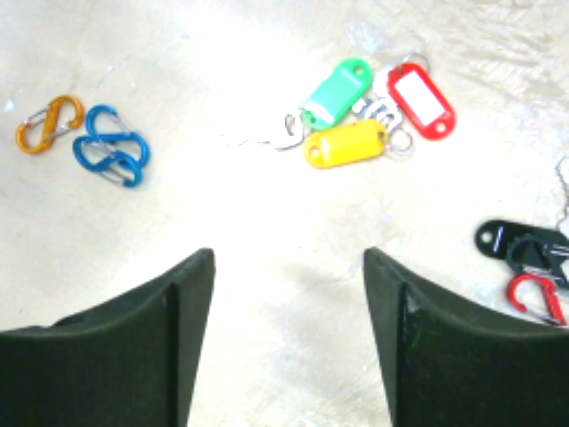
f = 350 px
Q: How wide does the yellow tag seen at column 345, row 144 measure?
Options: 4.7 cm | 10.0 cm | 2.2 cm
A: 2.2 cm
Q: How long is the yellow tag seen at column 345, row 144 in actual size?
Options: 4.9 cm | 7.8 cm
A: 4.9 cm
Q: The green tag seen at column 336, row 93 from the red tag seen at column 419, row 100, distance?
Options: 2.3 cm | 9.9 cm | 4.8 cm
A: 4.8 cm
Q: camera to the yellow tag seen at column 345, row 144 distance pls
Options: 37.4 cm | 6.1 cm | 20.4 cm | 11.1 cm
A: 20.4 cm
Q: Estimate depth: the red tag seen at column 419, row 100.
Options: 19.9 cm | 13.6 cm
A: 19.9 cm
